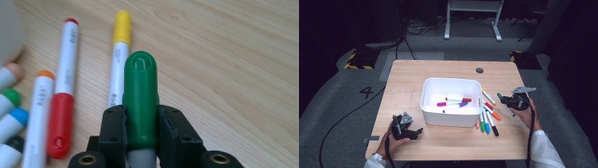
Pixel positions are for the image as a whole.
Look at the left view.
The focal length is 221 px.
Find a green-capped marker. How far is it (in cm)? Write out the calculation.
Location: (140, 97)
Edges: (123, 100), (158, 100)
Apparent size = 158 - 123 = 35 px
Actual size: about 1.7 cm
Depth = focal length * actual size / apparent size = 221 * 1.7 / 35 = 10.7 cm
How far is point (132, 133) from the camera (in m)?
0.097
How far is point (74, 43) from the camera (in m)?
0.195
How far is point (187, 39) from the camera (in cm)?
21.4
